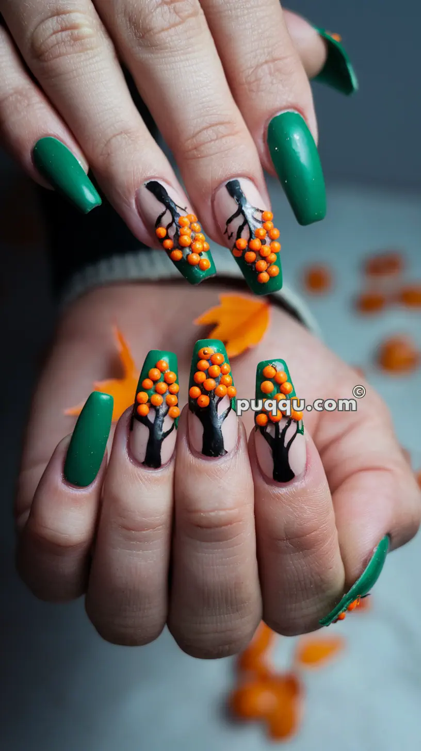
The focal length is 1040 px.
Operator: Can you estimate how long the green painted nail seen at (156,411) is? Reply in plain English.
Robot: Judging from the image, the green painted nail seen at (156,411) is about 2.0 centimeters long.
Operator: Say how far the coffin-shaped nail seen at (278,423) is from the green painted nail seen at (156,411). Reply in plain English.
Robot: The green painted nail seen at (156,411) lies at a distance from the coffin-shaped nail seen at (278,423) of about 2.0 centimeters.
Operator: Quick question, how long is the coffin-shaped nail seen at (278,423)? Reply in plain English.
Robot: Judging from the image, the coffin-shaped nail seen at (278,423) is about 2.0 centimeters long.
